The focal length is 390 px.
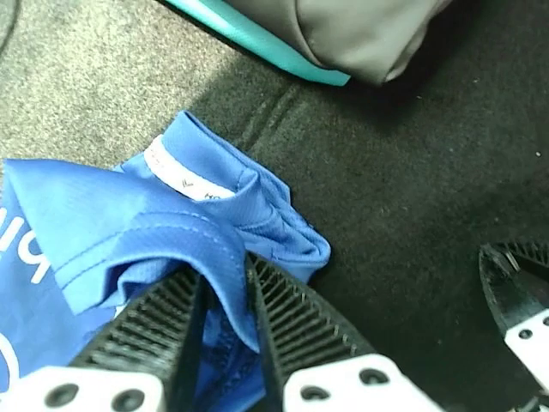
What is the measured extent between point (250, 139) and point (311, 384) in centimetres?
12.7

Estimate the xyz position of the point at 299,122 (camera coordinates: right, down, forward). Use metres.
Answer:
(0.016, -0.036, 0.183)

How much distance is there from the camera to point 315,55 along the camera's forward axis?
0.475 ft

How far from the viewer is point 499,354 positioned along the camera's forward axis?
7.43 inches

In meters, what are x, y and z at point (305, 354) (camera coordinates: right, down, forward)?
(0.009, 0.034, 0.086)

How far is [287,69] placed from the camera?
0.582 ft

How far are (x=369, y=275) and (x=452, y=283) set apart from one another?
4.0 cm

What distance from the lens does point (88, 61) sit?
7.15 inches

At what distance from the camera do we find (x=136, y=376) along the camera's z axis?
74 mm

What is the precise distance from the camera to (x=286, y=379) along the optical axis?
7.9cm

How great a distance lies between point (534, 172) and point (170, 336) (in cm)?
18.2

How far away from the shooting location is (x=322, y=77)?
0.177 meters

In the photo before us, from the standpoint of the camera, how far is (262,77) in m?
0.183

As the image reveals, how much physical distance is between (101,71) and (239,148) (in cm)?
7.3

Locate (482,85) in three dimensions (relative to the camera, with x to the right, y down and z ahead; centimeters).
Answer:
(10.2, -5.4, 18.3)

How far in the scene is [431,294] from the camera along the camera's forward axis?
187mm

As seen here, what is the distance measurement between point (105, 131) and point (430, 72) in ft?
0.506

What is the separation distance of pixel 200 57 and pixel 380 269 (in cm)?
13.1
